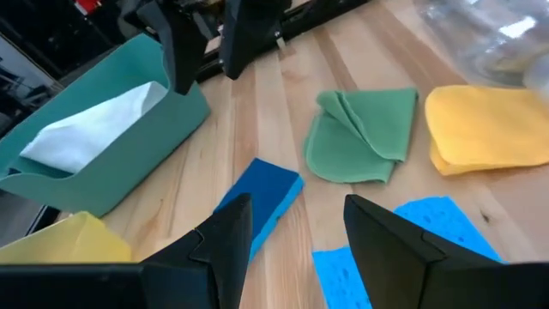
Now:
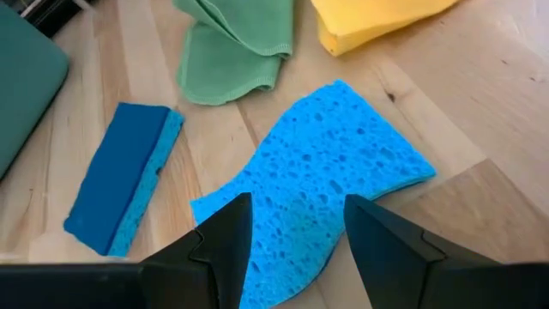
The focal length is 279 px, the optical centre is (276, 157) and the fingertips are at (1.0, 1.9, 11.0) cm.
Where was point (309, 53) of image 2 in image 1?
[417, 165]
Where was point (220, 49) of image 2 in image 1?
[343, 140]
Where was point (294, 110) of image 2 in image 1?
[407, 207]
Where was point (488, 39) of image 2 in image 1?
out of view
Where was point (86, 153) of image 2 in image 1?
[214, 184]
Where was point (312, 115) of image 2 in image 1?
[422, 215]
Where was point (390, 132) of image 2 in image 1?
[485, 246]
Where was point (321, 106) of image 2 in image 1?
[430, 211]
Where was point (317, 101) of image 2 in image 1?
[427, 207]
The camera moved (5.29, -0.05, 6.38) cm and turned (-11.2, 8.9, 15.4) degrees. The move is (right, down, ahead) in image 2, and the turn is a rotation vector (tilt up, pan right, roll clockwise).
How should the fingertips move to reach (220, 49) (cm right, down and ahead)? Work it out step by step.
Same point in image 1: (343, 140)
Lens distortion: small
Without the rotation = (343, 140) rotated by (11.2, -8.9, -15.4) degrees = (286, 74)
Shift in x = 286 - 220 = 66 px
Pixels from centre = 286 - 276 = 10 px
Depth = (focal length · move right - pixels from centre · move ahead) / shift = (279 · 5.29 - 10 · 6.38) / 66 = (1475.91 - 63.8) / 66 = 1412.11 / 66 = 21.4 cm
Right of the camera = (x - centre x) · depth / focal length = (220 - 276) · 21.4 / 279 = -4.3 cm
Down from the camera = (y - centre y) · depth / focal length = (49 - 157) · 21.4 / 279 = -8.3 cm
From the fingertips = (right, down, depth) - fingertips = (-4.3, -8.3, 21.4) - (1.0, 1.9, 11.0) = (-5.3, -10.2, 10.4) cm
Would closing now pinch that exact spot? no
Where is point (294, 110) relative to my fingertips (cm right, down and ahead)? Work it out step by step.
Same point in image 1: (407, 207)
Lens distortion: small
Without the rotation = (407, 207) rotated by (11.2, -8.9, -15.4) degrees = (358, 123)
Shift in x = 358 - 294 = 64 px
Pixels from centre = 358 - 276 = 82 px
Depth = (focal length · move right - pixels from centre · move ahead) / shift = (279 · 5.29 - 82 · 6.38) / 64 = (1475.91 - 523.16) / 64 = 952.75 / 64 = 14.9 cm
Right of the camera = (x - centre x) · depth / focal length = (294 - 276) · 14.9 / 279 = 1.0 cm
Down from the camera = (y - centre y) · depth / focal length = (110 - 157) · 14.9 / 279 = -2.5 cm
From the fingertips = (right, down, depth) - fingertips = (1.0, -2.5, 14.9) - (1.0, 1.9, 11.0) = (0.0, -4.4, 3.9) cm
Would closing now pinch that exact spot? no
